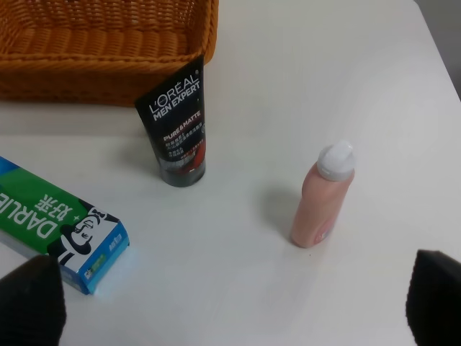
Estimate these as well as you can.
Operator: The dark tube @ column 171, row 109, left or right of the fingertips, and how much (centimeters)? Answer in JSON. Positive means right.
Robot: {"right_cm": -5.3}
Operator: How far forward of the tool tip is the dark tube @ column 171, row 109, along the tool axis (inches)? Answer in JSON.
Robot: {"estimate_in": 10.4}
